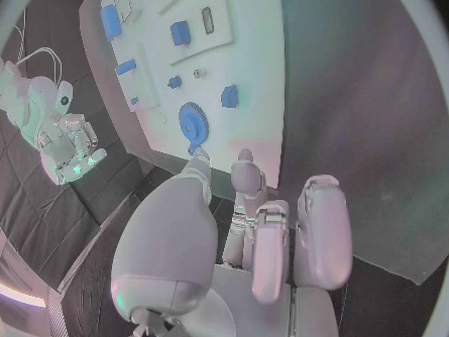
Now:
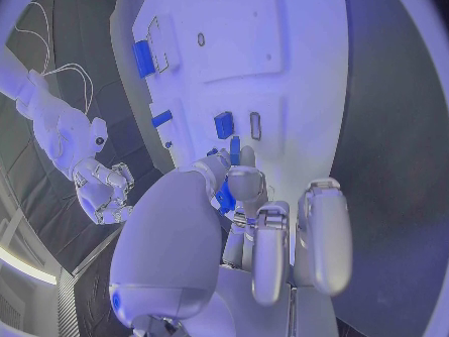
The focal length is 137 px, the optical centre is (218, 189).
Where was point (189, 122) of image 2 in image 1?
[151, 65]
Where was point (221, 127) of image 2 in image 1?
[175, 33]
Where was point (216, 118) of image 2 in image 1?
[170, 27]
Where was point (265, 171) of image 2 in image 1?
[223, 69]
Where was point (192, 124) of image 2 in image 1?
[154, 65]
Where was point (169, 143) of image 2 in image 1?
[134, 99]
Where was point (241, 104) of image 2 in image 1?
[192, 11]
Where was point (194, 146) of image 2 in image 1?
[158, 91]
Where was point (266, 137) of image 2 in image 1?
[216, 27]
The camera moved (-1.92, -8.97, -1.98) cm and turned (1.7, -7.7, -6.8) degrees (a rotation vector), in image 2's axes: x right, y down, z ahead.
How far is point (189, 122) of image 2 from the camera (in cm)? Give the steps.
Same point in image 1: (151, 65)
Lens distortion: too large to triangulate
Depth ≈ 23.0 cm
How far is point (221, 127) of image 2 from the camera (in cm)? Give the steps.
Same point in image 1: (175, 33)
Lens distortion: too large to triangulate
Depth ≈ 14.2 cm
